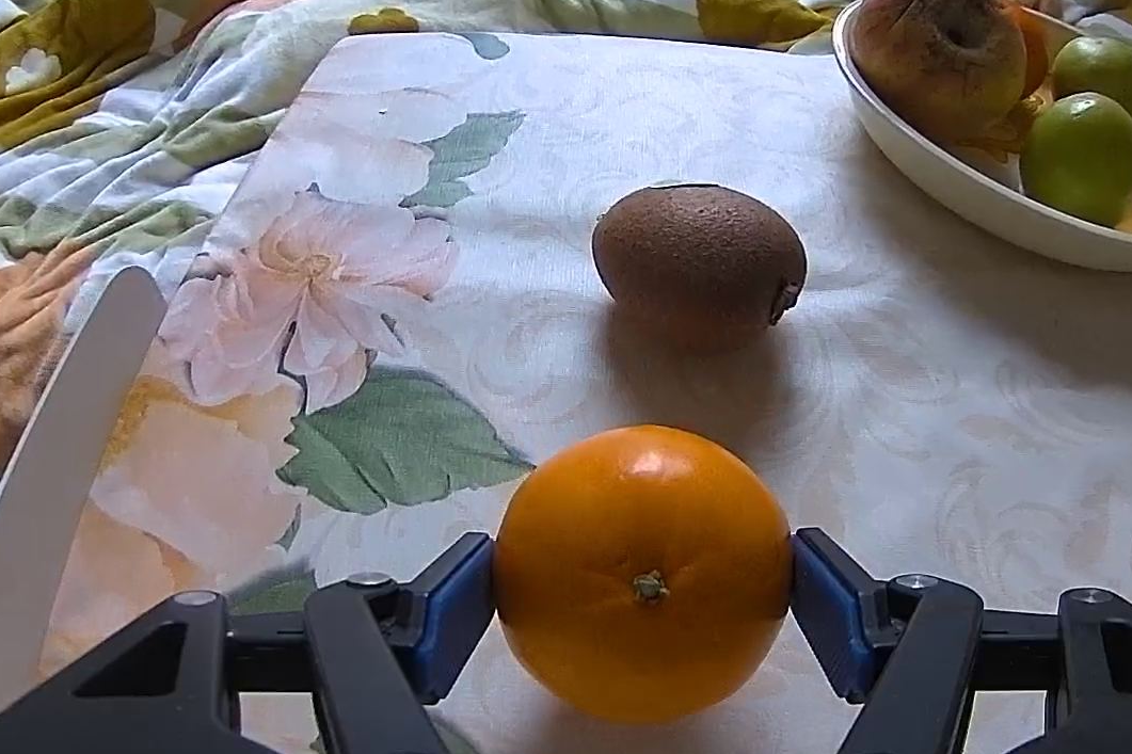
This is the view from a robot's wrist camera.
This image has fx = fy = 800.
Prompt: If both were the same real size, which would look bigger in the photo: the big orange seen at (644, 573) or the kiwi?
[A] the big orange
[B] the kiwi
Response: [A]

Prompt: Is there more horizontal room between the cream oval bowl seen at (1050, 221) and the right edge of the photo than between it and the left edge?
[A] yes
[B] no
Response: [B]

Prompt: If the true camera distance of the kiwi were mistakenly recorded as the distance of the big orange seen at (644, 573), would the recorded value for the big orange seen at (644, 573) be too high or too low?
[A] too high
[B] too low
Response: [A]

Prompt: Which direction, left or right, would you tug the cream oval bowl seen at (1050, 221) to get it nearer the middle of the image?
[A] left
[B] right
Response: [A]

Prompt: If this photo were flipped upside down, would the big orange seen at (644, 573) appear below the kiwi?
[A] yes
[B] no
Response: [B]

